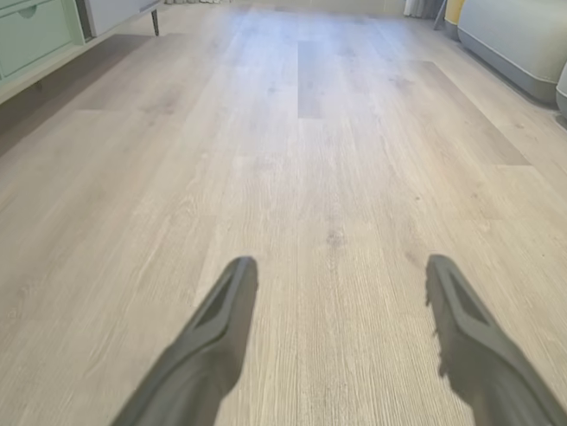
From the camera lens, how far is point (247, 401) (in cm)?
62.4

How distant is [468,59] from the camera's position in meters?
2.325

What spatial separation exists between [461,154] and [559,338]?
2.447ft

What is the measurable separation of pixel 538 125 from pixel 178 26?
7.107 ft

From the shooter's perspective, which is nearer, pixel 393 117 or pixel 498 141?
pixel 498 141

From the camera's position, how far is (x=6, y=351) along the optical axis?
0.720 meters

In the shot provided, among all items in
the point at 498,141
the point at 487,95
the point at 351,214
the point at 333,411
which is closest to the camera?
the point at 333,411

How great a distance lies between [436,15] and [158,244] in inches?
128.52

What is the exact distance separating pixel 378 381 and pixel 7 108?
154.0 cm

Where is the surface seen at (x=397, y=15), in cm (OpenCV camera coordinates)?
(93.8, -165.8, 343.4)

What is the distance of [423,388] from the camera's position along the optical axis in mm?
622

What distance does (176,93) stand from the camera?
5.606 feet

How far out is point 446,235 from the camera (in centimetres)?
94.2

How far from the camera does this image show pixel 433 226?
3.191 ft

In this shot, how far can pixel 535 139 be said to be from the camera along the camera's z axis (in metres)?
1.399

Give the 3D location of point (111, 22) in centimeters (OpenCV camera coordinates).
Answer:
(-67.0, -74.6, 177.4)

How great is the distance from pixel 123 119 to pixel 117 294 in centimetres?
84.6

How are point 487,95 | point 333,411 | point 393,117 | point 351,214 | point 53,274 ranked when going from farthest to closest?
1. point 487,95
2. point 393,117
3. point 351,214
4. point 53,274
5. point 333,411

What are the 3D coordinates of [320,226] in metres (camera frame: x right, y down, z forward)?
(0.084, 0.032, 0.981)

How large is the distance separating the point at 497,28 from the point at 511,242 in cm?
158.0

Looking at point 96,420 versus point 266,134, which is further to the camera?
point 266,134

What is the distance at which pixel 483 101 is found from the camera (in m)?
1.725

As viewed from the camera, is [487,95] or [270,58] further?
[270,58]
